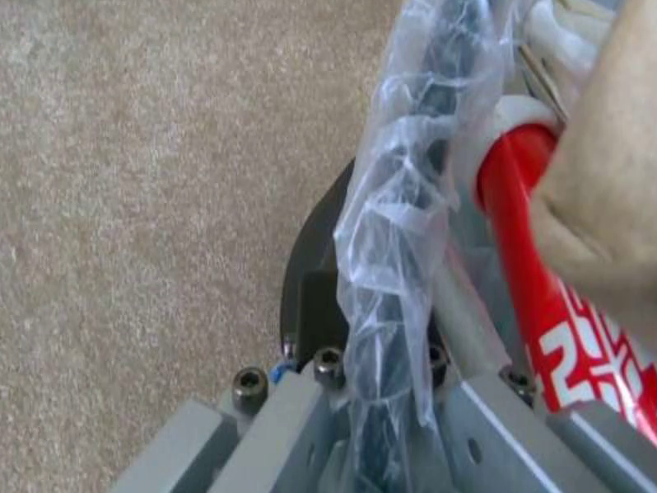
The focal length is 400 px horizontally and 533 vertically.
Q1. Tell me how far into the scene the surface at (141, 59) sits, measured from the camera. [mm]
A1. 412 mm.

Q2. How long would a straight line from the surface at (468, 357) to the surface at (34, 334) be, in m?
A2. 0.366 m.

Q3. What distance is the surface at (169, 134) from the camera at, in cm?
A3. 40.4 cm.

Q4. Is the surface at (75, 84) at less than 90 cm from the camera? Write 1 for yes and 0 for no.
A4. 1

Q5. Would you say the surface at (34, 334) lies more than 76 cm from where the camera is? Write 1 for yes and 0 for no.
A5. 0

